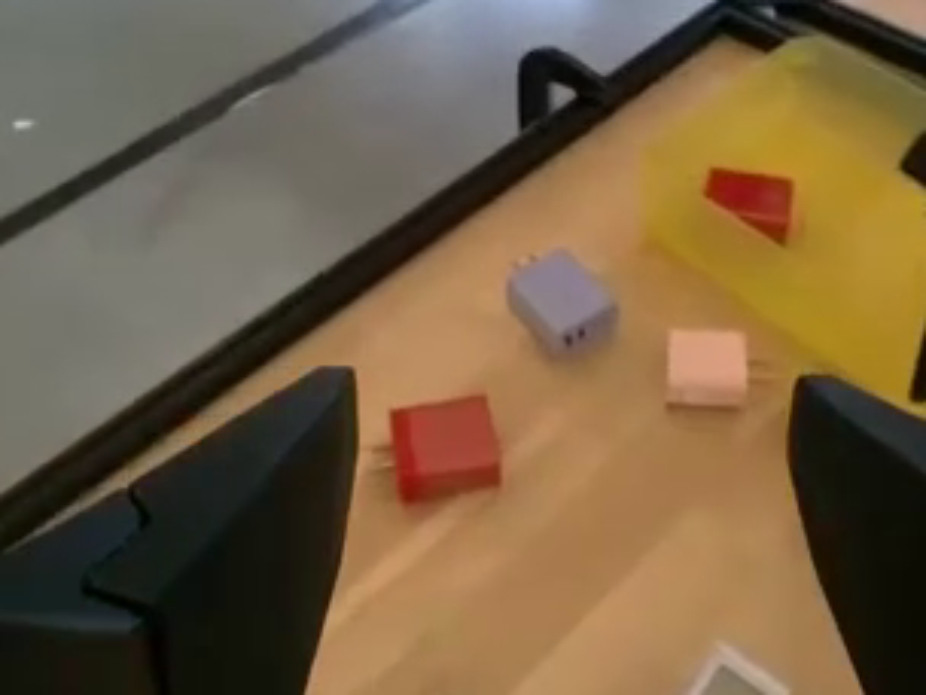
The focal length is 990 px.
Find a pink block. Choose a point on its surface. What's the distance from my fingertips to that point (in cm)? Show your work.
Where the fingertips would meet: pixel (569, 413), depth ~ 11.0 cm
Pink block: pixel (708, 367), depth ~ 55.3 cm
Forward = object depth - fingertip depth = 55.3 - 11.0 = 44.3 cm
Right of the fingertips ~ 11.9 cm
Down from the fingertips ~ 5.2 cm
Distance = sqrt(forward**2 + right**2 + down**2) = sqrt(44.3**2 + 11.9**2 + 5.2**2) = 46.2 cm
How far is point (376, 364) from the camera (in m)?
0.596
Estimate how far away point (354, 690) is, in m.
0.463
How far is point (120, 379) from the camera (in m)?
1.632
